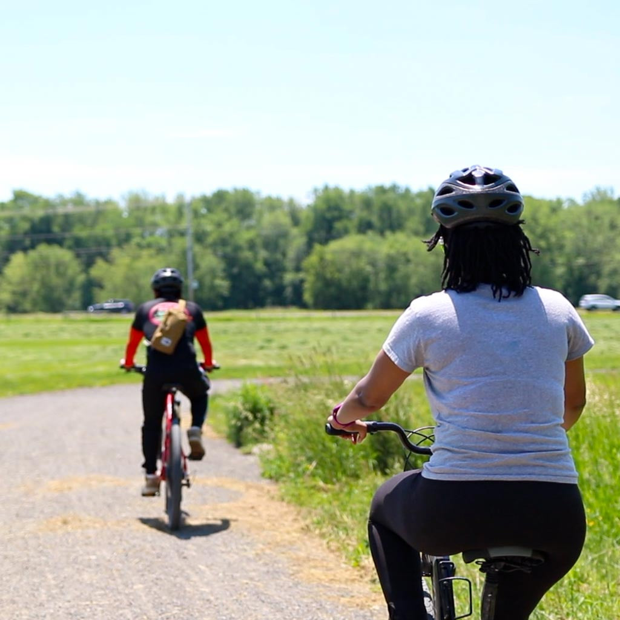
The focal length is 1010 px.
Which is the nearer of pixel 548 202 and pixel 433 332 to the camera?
pixel 433 332

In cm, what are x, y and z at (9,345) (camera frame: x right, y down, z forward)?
(-1520, 179, 5116)

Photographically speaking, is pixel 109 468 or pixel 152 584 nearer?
pixel 152 584

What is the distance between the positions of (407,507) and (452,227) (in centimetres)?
87

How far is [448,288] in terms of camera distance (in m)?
3.12

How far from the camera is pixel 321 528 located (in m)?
7.53

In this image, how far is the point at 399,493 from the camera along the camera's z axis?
304 cm

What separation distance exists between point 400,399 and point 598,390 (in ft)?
6.38

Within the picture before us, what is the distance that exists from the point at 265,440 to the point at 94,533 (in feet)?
17.3

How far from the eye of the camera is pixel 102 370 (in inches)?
1180

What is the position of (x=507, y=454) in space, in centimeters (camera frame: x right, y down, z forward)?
(56, 41, 285)

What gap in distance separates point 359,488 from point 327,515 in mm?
957

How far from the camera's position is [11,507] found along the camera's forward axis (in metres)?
8.66

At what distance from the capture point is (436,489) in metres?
2.87

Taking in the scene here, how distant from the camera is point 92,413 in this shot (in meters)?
17.8

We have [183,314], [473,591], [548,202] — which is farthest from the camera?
[548,202]

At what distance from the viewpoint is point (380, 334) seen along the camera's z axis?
53156 millimetres

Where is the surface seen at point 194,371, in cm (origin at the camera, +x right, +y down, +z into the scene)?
(-93, 50, 816)

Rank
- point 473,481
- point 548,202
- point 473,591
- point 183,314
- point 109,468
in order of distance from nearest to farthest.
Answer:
point 473,481 < point 473,591 < point 183,314 < point 109,468 < point 548,202

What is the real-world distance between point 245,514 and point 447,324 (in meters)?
5.75

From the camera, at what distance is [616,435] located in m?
7.93

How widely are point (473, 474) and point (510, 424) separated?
0.60ft

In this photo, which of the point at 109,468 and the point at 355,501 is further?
the point at 109,468
